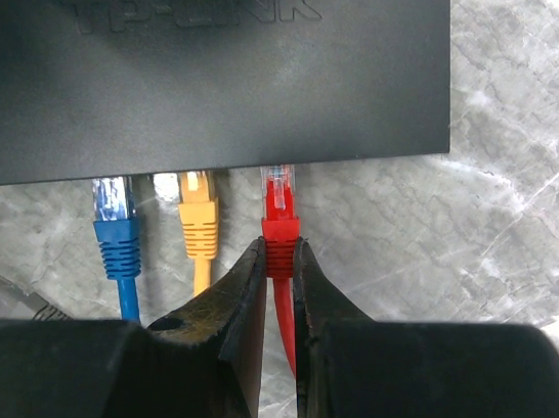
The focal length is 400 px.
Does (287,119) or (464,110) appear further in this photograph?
(464,110)

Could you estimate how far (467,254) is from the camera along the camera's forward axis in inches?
6.46

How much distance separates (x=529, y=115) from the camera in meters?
0.153

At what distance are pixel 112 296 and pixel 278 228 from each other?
0.077m

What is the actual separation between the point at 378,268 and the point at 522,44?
0.103 m

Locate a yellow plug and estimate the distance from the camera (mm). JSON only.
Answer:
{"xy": [198, 213], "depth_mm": 144}

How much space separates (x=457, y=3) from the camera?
5.66 inches

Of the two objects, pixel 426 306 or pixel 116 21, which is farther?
pixel 426 306

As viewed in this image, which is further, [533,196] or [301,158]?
[533,196]

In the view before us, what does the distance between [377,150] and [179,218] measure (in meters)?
0.080

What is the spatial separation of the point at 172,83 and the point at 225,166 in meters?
0.030

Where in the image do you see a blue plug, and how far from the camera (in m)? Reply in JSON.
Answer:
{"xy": [116, 228], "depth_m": 0.143}

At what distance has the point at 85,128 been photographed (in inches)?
4.99

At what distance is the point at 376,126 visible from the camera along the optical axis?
128 millimetres

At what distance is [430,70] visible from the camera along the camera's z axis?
125 millimetres

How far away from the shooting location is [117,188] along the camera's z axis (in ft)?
0.463

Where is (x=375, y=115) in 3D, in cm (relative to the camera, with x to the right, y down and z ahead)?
(3.1, -3.0, 12.7)

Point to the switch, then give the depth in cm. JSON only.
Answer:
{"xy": [204, 59], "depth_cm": 12.2}

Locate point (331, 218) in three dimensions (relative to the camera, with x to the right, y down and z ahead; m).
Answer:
(0.021, 0.004, 0.160)

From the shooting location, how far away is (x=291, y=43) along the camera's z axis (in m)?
0.122

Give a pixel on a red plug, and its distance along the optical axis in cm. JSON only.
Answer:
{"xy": [280, 209], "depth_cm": 14.3}
